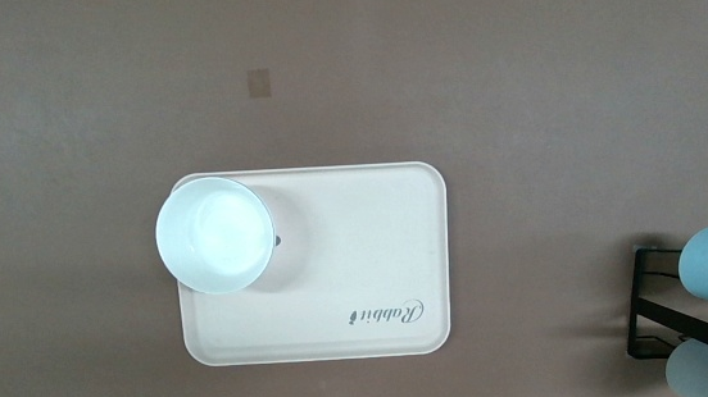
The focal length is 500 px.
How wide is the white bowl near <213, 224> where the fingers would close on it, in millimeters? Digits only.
118
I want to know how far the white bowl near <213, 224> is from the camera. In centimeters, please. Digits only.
54.2
